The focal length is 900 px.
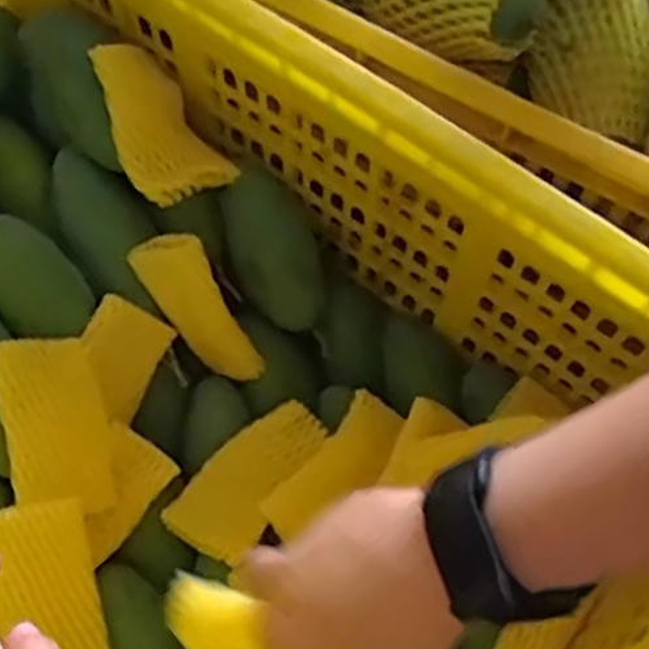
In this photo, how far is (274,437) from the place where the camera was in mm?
582

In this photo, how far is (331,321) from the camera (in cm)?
63.4

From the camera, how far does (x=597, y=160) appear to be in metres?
0.479

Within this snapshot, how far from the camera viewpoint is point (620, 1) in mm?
496

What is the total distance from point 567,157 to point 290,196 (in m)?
0.203

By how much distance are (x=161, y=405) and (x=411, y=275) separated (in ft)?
0.623

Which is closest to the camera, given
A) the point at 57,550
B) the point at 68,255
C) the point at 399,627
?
the point at 399,627

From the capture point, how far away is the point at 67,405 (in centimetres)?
55.7

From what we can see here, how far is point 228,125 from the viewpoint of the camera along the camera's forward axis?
595mm

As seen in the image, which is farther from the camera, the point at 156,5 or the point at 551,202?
the point at 156,5

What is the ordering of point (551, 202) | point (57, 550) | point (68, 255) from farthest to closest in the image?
point (68, 255) > point (57, 550) > point (551, 202)

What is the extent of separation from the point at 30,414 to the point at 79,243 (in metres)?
0.120

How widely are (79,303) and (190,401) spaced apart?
0.100m

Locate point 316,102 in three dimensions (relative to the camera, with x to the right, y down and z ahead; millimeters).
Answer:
(-4, -124, 502)

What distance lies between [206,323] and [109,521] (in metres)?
0.137

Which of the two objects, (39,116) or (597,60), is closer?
(597,60)

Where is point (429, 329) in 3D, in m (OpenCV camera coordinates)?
(0.073, 0.004, 0.625)

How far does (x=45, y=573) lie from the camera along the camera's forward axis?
1.709 feet

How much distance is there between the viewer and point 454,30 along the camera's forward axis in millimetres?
497

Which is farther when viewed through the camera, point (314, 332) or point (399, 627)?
point (314, 332)

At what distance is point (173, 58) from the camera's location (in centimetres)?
57.1

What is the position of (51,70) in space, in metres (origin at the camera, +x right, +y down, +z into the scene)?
(-0.173, -0.162, 0.573)

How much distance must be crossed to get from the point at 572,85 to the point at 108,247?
30.9 centimetres
